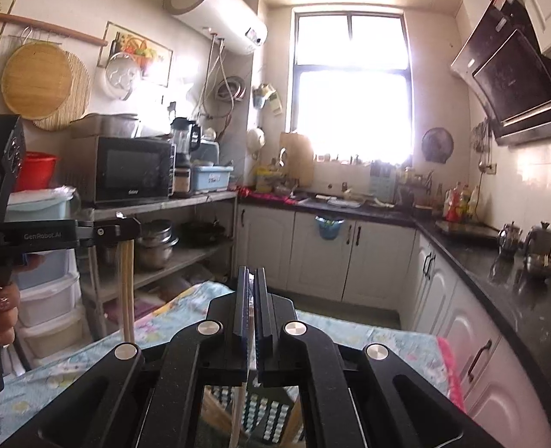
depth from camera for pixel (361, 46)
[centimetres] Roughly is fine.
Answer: Pixel (361, 46) sits about 200 centimetres away.
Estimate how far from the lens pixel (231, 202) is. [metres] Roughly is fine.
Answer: About 1.88 metres.
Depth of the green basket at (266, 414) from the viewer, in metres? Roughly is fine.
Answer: Roughly 0.29 metres.
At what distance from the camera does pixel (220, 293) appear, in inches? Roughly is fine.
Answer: Approximately 31 inches.
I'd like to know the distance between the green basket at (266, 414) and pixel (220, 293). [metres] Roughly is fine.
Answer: Straight line: 0.52 metres.
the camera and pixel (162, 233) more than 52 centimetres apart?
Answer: yes
